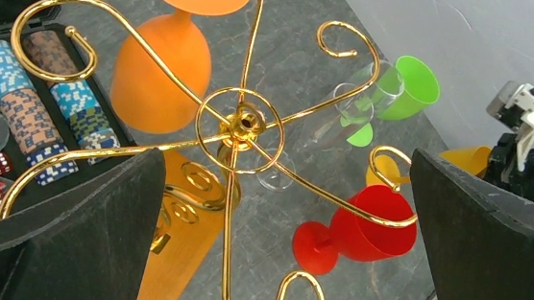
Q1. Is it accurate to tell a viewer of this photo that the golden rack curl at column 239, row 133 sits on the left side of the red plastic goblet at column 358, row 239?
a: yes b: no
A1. a: yes

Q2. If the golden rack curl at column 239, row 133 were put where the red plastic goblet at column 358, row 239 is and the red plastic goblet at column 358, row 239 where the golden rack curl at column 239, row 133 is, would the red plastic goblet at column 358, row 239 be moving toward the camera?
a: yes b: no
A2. a: yes

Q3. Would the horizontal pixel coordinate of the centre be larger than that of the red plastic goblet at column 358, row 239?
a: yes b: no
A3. b: no

